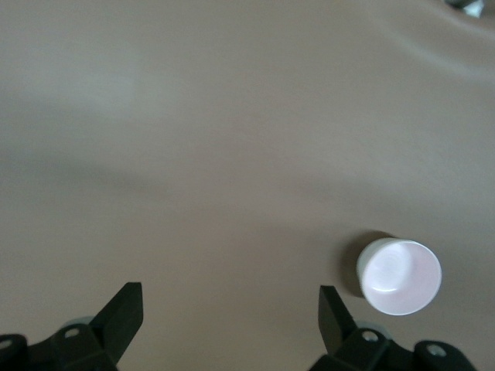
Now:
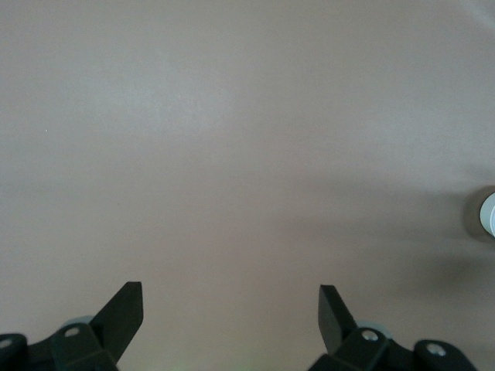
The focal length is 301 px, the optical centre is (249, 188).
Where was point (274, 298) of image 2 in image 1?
hidden
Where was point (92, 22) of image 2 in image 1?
out of view
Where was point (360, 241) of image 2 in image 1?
[210, 282]
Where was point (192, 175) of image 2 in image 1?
out of view
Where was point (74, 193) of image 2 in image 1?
out of view
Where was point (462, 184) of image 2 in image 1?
[341, 224]
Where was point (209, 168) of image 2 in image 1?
[16, 166]
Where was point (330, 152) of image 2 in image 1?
[177, 164]
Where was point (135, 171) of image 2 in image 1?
out of view
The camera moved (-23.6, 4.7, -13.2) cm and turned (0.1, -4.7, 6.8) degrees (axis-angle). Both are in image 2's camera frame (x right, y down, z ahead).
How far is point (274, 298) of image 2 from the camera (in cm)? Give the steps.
In image 1: hidden, so can't triangulate
Depth by eye ≈ 64.3 cm
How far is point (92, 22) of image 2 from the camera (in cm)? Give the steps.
In image 1: out of view, so can't triangulate
Depth by eye ≈ 57.5 cm
